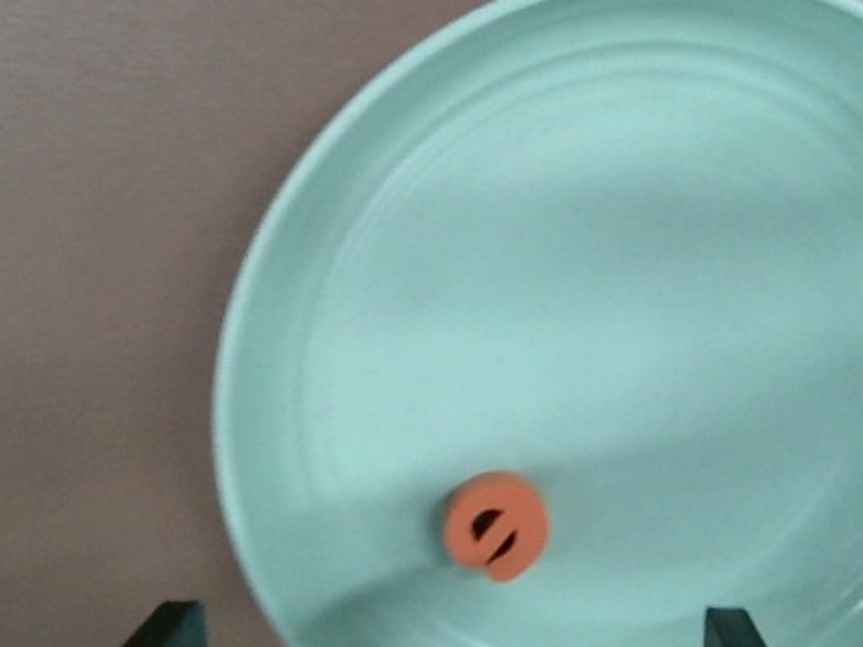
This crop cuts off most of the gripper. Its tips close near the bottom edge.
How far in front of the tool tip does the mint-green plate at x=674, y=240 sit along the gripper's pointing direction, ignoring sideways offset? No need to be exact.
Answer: That'd be 5 centimetres.
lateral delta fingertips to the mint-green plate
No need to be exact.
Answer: Roughly 5 centimetres right.
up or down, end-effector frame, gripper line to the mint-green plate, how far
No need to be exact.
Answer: A correction of 7 centimetres up.
